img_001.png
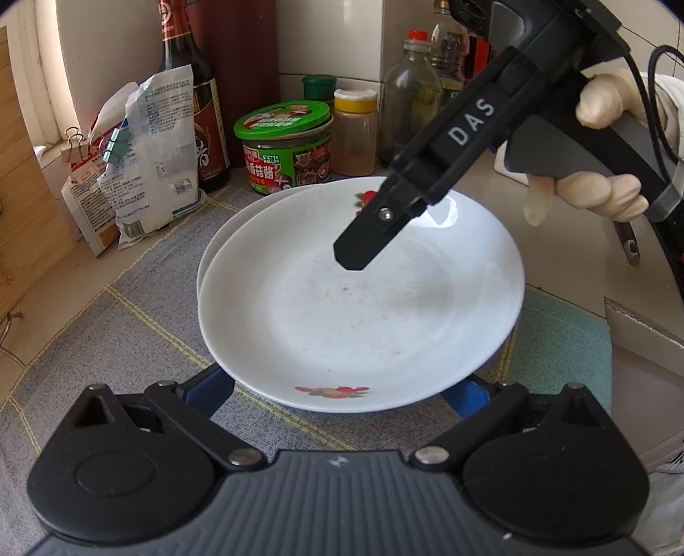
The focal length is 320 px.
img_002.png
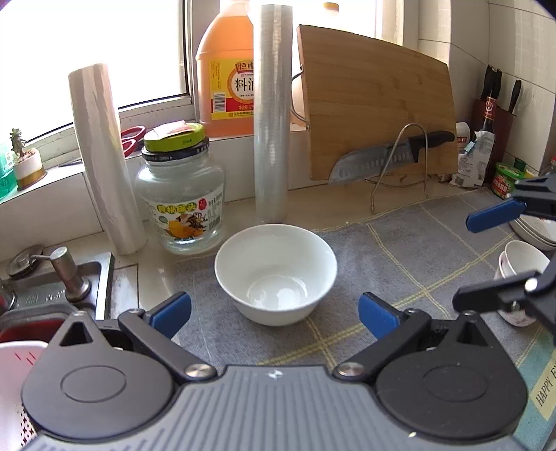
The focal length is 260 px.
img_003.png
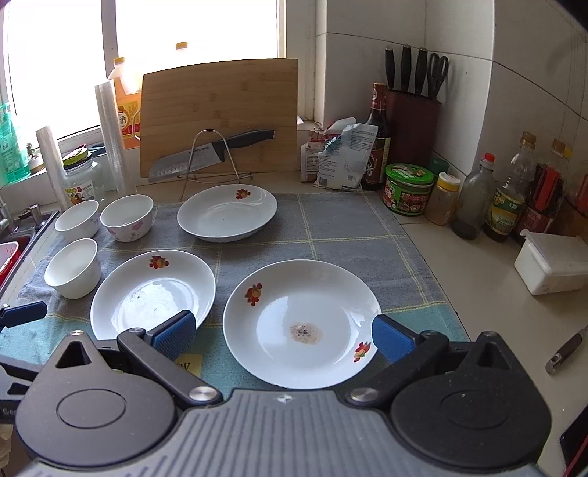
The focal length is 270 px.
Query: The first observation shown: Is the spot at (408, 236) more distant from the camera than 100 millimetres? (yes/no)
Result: Yes.
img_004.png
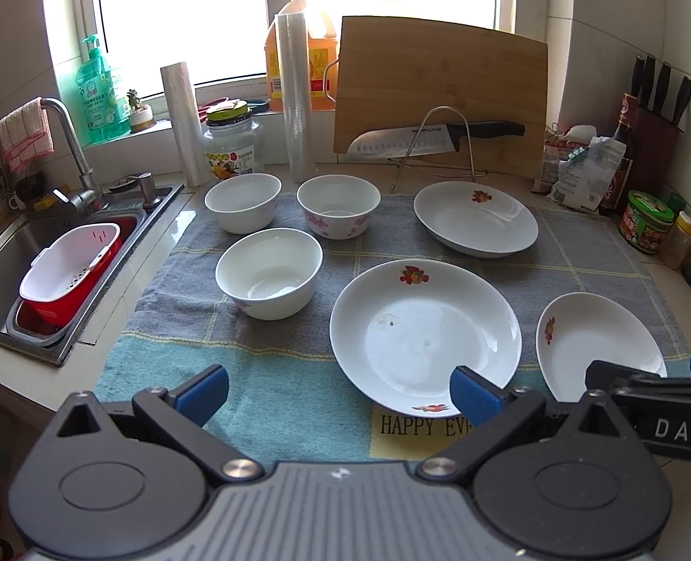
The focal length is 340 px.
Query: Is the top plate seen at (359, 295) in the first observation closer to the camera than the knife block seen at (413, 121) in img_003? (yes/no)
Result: Yes.
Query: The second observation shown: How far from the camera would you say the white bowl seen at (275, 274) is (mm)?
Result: Roughly 280 millimetres.
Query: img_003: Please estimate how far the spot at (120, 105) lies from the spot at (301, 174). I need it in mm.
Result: Roughly 480 millimetres.
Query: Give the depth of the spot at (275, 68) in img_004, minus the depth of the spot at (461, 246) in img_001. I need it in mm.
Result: 341 millimetres.
